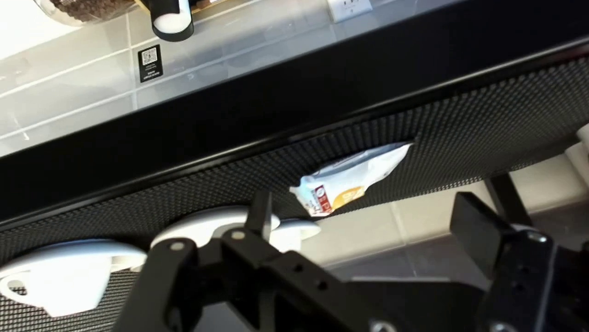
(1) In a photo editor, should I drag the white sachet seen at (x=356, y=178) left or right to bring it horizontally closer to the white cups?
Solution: Left
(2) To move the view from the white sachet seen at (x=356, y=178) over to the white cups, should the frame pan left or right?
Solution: Left
